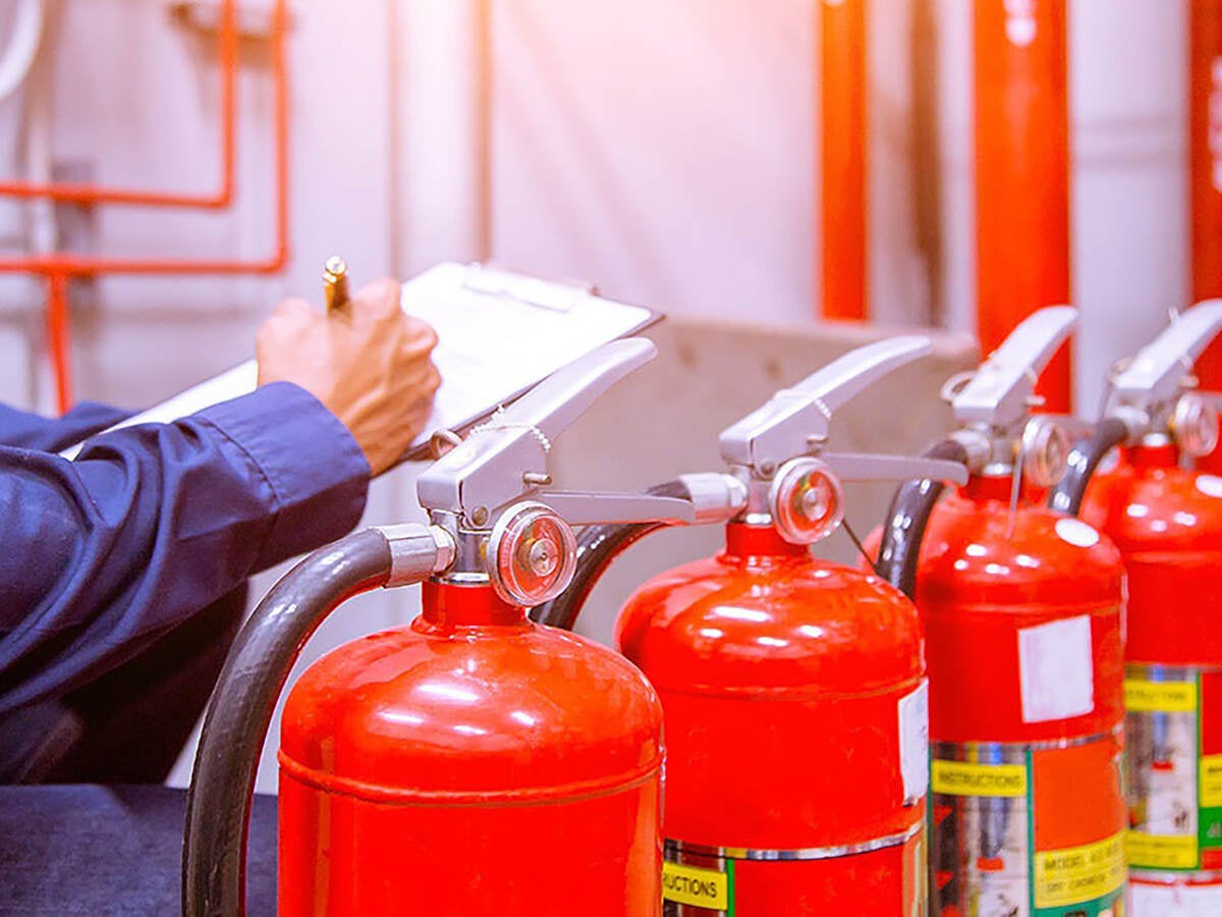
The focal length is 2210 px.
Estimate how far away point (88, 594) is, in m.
1.015
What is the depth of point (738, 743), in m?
1.014
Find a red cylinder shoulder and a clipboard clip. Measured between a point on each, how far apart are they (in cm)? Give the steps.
Red cylinder shoulder: pixel (471, 713), depth ≈ 87.9 cm
Clipboard clip: pixel (525, 287), depth ≈ 121.3 cm
Difference across the image ≈ 19.5 cm
Depth difference = 121.3 - 87.9 = 33.4 cm
Distance = √(difference across the image² + depth difference²) = √(19.5² + 33.4²) = 38.7 cm
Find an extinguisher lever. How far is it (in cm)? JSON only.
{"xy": [524, 435], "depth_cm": 93.6}
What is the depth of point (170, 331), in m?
1.698
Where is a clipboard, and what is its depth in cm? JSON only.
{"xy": [470, 344], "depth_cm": 120.1}
